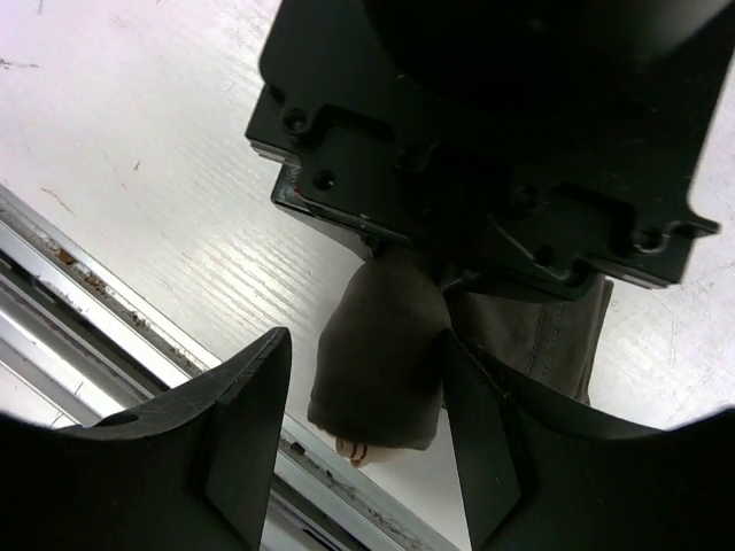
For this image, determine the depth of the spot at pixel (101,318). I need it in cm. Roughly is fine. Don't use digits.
Nineteen centimetres
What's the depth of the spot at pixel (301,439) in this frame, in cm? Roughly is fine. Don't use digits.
Nineteen centimetres
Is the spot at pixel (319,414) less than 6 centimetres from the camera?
No
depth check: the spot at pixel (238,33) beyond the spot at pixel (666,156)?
Yes
